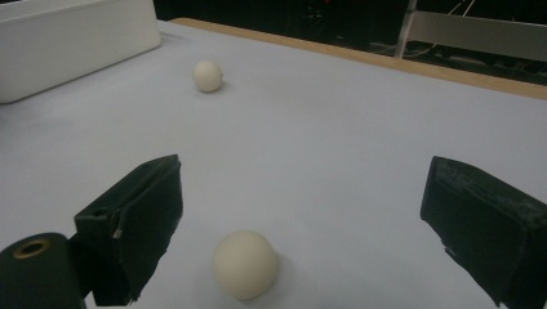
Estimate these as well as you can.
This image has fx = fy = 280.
(1) If you crop this photo a little at a time from the bottom edge, which of the small white ball at (208,72) or the cream-white ball at (244,259) gets cut off first?
Solution: the cream-white ball
(2) If the camera moved only as far as the cream-white ball at (244,259) is away, would it still fall short of the small white ball at (208,72)?
Solution: yes
(3) At a constant speed, which of the small white ball at (208,72) or the cream-white ball at (244,259) would the camera reach later if heading straight for it?
Solution: the small white ball
